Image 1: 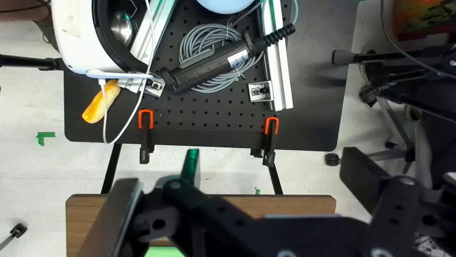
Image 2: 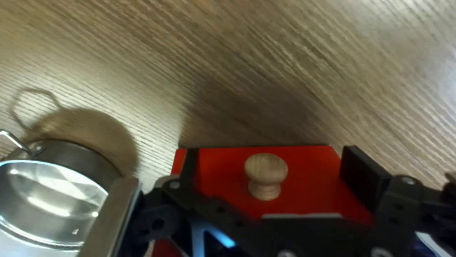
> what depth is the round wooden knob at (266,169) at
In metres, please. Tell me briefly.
The round wooden knob at (266,169) sits about 0.148 m away.
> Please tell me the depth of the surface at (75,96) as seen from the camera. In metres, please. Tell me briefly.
The surface at (75,96) sits about 0.179 m away.
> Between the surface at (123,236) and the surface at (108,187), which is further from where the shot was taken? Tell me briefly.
The surface at (108,187) is the more distant one.
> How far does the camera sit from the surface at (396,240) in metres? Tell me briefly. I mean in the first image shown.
0.074 m or so.
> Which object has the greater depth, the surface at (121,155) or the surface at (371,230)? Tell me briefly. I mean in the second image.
I'd go with the surface at (121,155).
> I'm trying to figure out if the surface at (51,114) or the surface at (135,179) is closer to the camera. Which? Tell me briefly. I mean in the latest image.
The surface at (135,179), I think.
